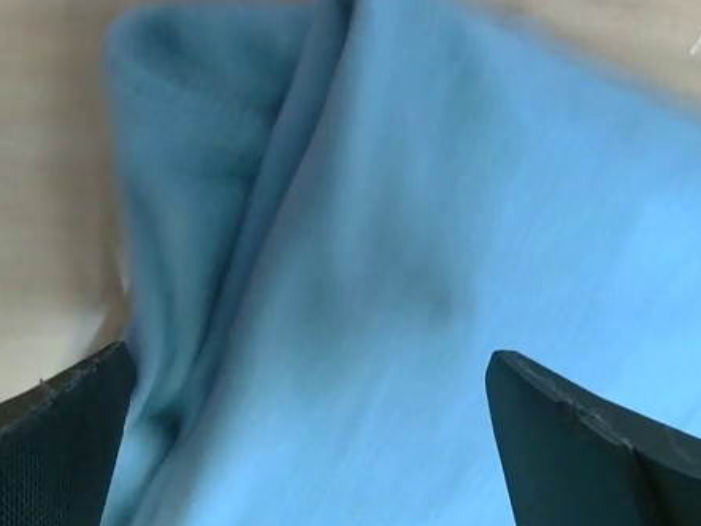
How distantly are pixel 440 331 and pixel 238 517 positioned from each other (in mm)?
81

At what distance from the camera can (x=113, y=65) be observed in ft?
0.439

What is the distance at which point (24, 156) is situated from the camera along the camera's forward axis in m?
0.137

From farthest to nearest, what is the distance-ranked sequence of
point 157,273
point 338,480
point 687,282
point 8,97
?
point 687,282 → point 338,480 → point 157,273 → point 8,97

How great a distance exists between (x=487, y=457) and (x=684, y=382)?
8.3cm

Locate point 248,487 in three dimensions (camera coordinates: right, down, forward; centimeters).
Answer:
(-3.0, 6.5, 17.8)

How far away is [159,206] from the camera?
14.7cm

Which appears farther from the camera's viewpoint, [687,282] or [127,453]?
[687,282]

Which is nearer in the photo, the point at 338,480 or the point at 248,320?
the point at 248,320

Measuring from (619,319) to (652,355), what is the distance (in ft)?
0.083

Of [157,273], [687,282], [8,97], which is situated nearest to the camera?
[8,97]

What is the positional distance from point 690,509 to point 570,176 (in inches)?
5.01

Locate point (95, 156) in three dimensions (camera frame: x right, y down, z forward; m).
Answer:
(-0.059, -0.025, 0.143)

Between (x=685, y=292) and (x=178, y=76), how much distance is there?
0.590ft

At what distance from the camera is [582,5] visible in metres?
0.173

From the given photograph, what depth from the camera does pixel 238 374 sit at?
0.163 m

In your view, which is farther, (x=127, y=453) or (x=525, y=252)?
(x=525, y=252)

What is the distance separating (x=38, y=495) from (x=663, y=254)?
192 mm

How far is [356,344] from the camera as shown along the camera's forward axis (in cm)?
17.7

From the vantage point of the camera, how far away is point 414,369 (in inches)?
7.40

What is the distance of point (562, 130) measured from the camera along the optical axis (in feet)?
0.576

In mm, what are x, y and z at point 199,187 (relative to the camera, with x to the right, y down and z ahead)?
(-36, -18, 149)

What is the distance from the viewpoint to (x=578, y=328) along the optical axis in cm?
20.6
